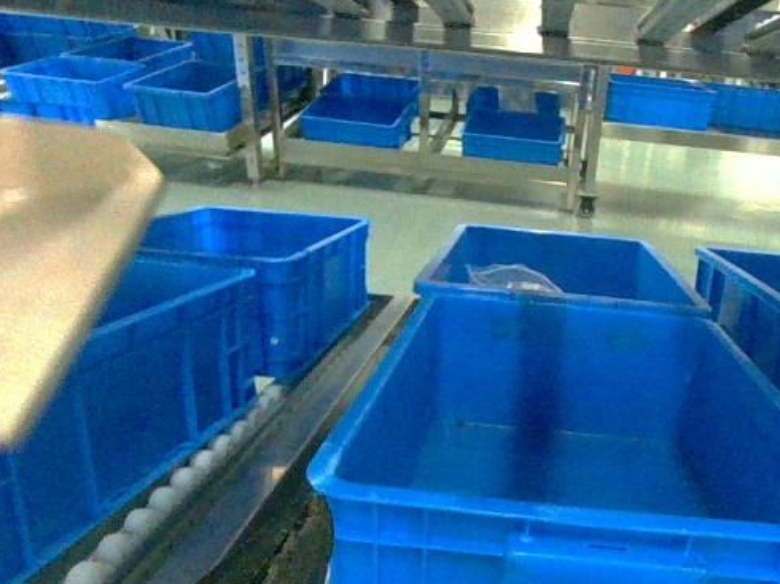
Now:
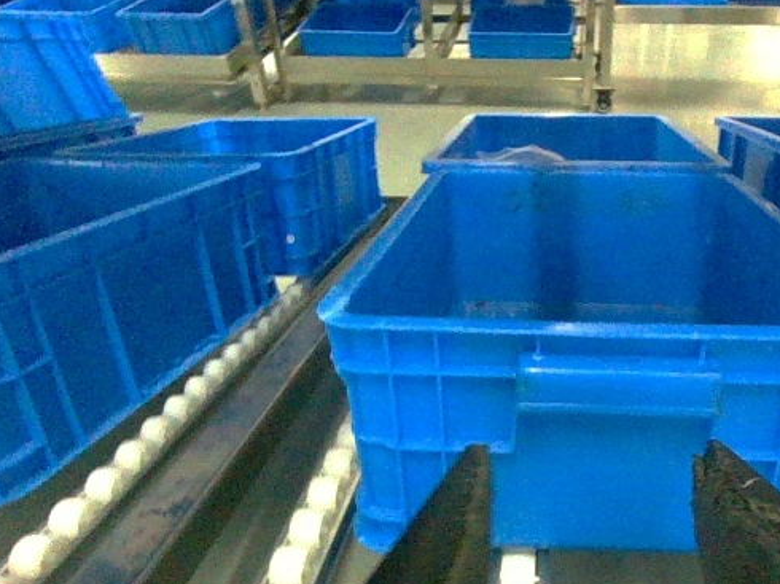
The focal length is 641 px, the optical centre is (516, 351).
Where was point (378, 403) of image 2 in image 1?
[359, 569]
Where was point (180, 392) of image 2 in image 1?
[144, 505]
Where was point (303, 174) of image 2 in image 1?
[295, 279]
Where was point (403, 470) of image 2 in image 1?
out of view
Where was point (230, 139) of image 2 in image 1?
[223, 227]
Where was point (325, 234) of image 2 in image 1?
[309, 335]
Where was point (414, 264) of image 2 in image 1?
[401, 397]
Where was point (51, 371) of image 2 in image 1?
[11, 491]
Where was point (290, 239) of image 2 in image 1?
[274, 341]
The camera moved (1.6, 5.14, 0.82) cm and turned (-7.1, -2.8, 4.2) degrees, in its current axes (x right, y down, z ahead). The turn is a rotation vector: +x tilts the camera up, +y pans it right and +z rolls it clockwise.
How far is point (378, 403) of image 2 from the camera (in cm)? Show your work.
Match in image 1: (359, 569)
Lens distortion: small
Corrected for the turn = (359, 569) rotated by (7.1, 2.8, -4.2) degrees = (409, 491)
Shift in y = 491 − 403 = 88 px
Pixels from centre = 491 − 351 = 140 px
Depth = (focal length × move down − pixels from centre × move ahead) ÷ shift = (641 × 5.14 − 140 × 0.82) ÷ 88 = (3294.74 − 114.8) ÷ 88 = 3179.94 ÷ 88 = 36.1 cm
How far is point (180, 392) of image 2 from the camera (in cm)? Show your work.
Match in image 1: (144, 505)
Lens distortion: small
Corrected for the turn = (144, 505) rotated by (7.1, 2.8, -4.2) degrees = (202, 444)
Shift in y = 444 − 392 = 52 px
Pixels from centre = 444 − 351 = 93 px
Depth = (focal length × move down − pixels from centre × move ahead) ÷ shift = (641 × 5.14 − 93 × 0.82) ÷ 52 = (3294.74 − 76.26) ÷ 52 = 3218.48 ÷ 52 = 61.9 cm
